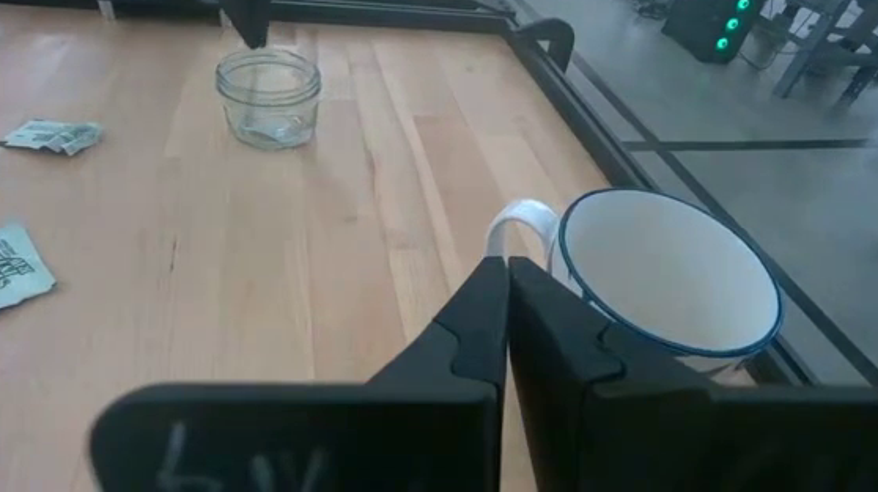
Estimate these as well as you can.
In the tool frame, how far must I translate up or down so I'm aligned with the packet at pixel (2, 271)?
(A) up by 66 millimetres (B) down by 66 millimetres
B
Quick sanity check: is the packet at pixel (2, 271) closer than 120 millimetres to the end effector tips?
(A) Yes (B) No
B
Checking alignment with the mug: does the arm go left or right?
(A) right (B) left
A
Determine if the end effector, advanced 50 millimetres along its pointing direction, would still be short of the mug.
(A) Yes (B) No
A
